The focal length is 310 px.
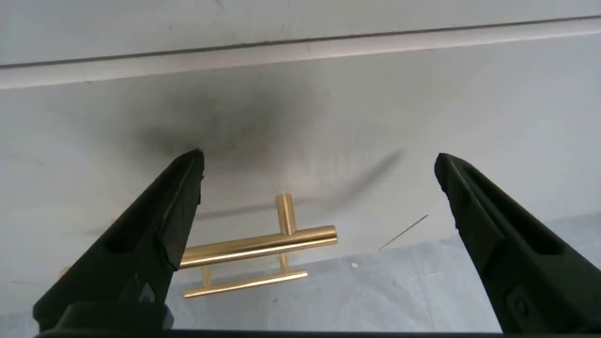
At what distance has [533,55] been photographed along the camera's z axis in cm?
13.2

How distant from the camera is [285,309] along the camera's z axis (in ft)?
1.961

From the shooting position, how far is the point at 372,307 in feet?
1.975

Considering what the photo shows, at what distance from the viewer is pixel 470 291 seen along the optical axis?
24.43 inches

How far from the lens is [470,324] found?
1.952ft

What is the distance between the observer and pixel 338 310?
23.58 inches

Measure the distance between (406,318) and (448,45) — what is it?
60.4cm

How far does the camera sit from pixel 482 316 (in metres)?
0.601

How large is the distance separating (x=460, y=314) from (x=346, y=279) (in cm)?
23.4

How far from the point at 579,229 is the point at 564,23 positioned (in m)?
0.809

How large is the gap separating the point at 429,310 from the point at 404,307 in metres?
0.050

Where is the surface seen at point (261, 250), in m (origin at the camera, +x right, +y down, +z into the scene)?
(-0.025, 0.055, 0.208)

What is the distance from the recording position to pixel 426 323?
0.593m

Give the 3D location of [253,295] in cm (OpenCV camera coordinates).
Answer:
(-8.9, 25.0, 60.7)

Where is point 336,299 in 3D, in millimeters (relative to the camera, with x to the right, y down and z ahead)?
(76, 259, 605)

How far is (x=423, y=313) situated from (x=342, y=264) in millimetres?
181

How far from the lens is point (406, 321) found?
59.4 centimetres

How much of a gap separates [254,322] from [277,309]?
48 mm
